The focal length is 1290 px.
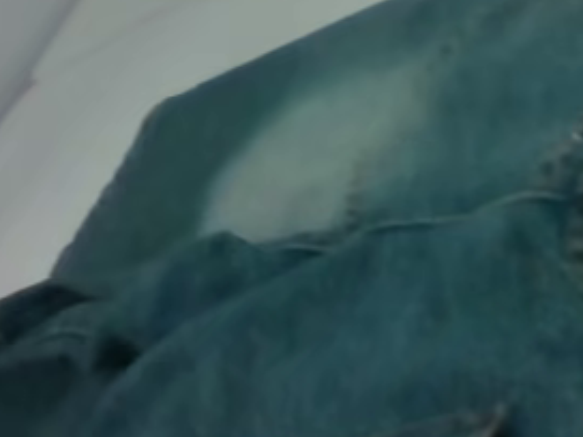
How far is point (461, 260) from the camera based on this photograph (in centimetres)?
37.1

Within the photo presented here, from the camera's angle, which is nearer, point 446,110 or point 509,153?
point 509,153

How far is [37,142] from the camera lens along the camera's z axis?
0.890 metres

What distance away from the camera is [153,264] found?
1.657 feet

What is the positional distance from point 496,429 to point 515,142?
107 millimetres

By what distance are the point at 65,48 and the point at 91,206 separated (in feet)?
1.054

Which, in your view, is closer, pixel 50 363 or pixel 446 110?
pixel 446 110

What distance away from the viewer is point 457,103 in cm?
45.0

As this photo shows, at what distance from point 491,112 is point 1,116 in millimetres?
674

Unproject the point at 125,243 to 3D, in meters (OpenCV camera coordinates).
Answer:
(-0.078, 0.011, 0.619)

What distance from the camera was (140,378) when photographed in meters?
0.476

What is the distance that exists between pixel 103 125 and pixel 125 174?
12.2cm

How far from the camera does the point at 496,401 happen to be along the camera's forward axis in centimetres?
33.9

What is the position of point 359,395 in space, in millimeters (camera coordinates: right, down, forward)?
(20, 51, 384)

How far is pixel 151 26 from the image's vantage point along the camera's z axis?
33.42 inches

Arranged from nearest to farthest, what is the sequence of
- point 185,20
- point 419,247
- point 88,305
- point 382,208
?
point 419,247 < point 382,208 < point 88,305 < point 185,20

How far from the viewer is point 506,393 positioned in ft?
1.105

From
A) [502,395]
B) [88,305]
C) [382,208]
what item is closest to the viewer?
[502,395]

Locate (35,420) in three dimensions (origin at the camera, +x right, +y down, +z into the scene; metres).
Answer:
(-0.106, 0.083, 0.554)

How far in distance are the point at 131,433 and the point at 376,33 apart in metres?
0.192

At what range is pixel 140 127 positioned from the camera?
0.705 m

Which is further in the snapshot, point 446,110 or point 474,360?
point 446,110

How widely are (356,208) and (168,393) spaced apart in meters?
0.092
